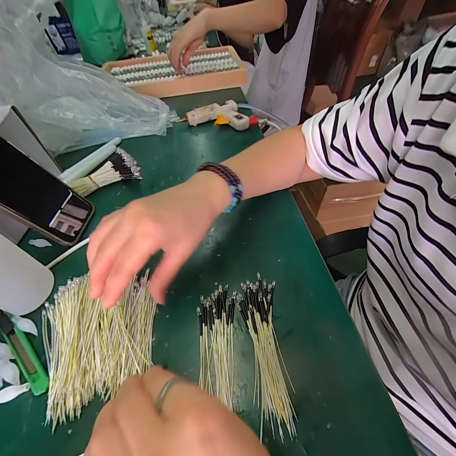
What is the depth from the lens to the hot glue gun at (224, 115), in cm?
50.8
